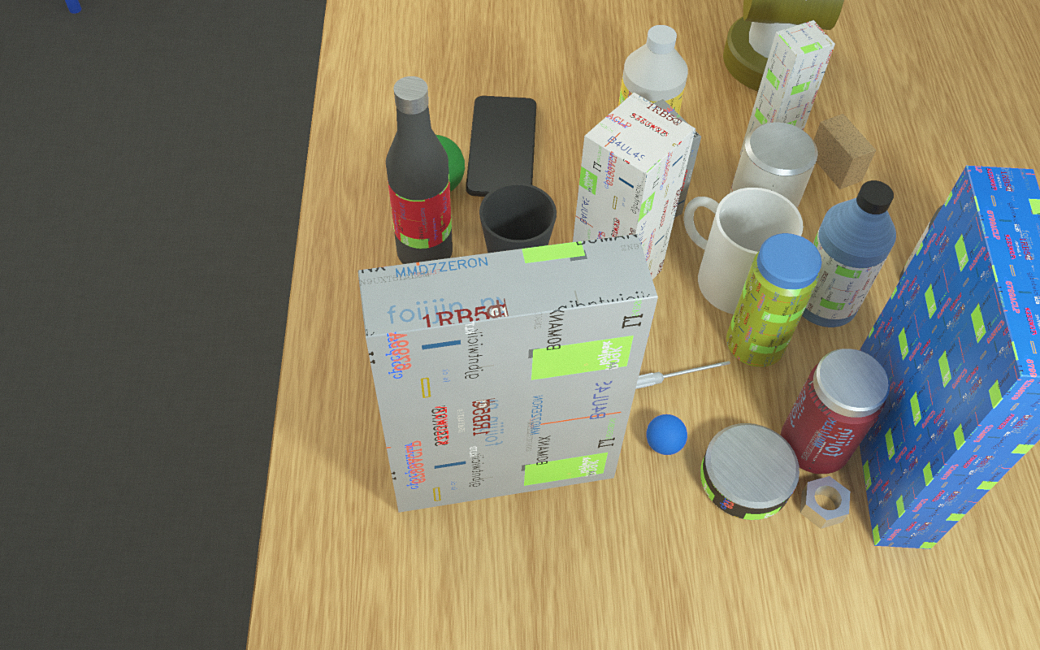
> Distance of the jar located at [835, 409] from the lens? Tell me briefly.
Roughly 33.5in from the viewpoint.
> Pick the nearer of the phone located at [500, 143] and the ball located at [666, 434]. Tell me briefly.
Closer: the ball
> Please give distance of the ball located at [666, 434] from the box located at [507, 366]. Tell me briefly.
Straight line: 9.8in.
> Judging from the image, how far is the jar located at [835, 409] from the phone located at [500, 143]? Tell me briefly.
The distance is about 19.9in.
> I need to know if the box located at [507, 366] is closer than 20in to the camera.
No
> How far does the camera sit from the surface at [357, 358]? Tell me briefly.
The depth is 39.5in.
